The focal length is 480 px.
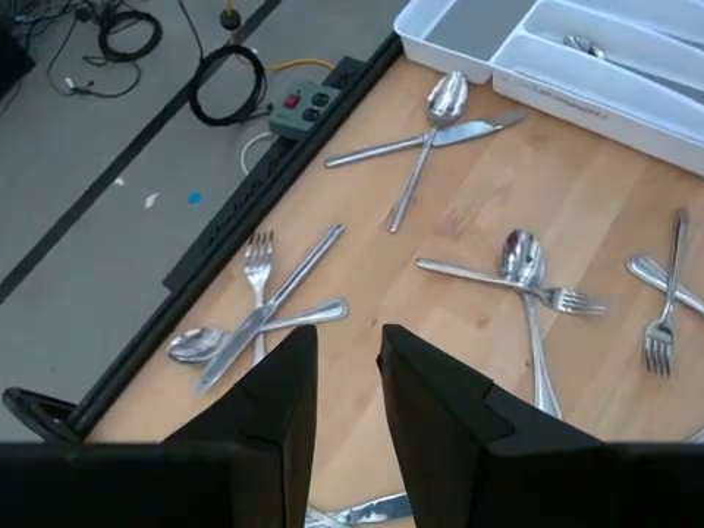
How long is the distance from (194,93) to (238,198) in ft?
2.816

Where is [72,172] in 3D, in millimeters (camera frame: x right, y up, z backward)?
(-1111, 365, -1788)

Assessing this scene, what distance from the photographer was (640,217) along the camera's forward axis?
476 millimetres

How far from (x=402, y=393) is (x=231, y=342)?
399 millimetres

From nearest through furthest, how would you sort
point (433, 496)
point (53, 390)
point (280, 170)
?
point (433, 496), point (280, 170), point (53, 390)

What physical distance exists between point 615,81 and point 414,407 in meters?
0.525

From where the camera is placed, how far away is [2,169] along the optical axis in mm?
1855

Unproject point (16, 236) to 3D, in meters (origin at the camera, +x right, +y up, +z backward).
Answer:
(-1.283, 0.104, -1.697)

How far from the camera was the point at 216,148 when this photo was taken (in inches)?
68.07

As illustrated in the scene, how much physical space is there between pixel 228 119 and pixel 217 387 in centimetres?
143.5

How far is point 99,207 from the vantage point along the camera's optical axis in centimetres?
169.8

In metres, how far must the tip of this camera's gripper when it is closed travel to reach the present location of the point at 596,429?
0.373

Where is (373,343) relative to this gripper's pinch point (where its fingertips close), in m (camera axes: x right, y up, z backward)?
(0.019, -0.056, -0.345)

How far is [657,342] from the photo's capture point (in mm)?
424

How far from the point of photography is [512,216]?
19.37 inches

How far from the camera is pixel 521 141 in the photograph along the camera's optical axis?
1.732 feet

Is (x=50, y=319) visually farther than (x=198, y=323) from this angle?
Yes

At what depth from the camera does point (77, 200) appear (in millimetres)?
1727

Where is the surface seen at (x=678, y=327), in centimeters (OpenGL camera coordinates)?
(27.8, -5.5, -42.9)

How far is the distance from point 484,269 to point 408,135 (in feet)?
0.590

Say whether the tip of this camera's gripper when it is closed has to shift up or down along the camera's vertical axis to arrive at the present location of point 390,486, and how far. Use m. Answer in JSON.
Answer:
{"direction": "down", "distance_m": 0.168}

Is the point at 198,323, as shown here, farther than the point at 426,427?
Yes

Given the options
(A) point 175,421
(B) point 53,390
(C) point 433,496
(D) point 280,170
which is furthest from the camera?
(B) point 53,390

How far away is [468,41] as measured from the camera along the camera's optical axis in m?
0.580

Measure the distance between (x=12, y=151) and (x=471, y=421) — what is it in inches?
94.24

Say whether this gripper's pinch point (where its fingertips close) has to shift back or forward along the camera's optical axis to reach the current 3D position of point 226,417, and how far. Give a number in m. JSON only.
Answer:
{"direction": "back", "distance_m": 0.047}

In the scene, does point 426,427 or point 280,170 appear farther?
point 280,170
